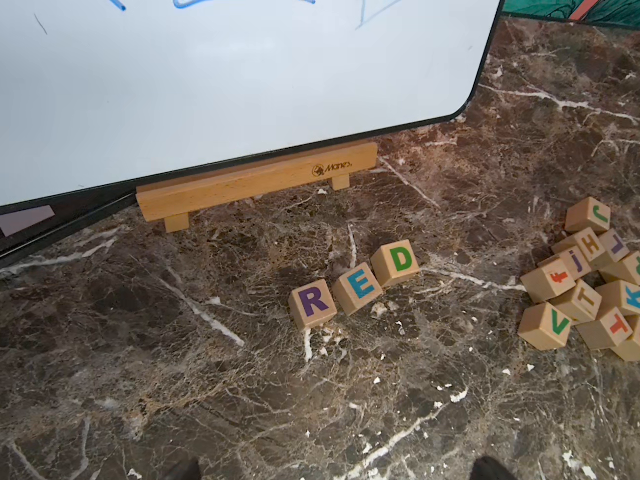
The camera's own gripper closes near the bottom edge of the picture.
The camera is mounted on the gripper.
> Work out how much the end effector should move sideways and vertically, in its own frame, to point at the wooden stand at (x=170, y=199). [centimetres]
11.2 cm to the left; 3.4 cm up
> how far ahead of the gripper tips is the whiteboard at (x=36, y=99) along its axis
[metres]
0.145 m
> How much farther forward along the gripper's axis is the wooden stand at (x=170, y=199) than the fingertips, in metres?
0.170 m
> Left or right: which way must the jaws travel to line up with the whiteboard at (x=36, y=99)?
left
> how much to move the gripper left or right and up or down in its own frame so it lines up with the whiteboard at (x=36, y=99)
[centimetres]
16.3 cm to the left; 9.2 cm up
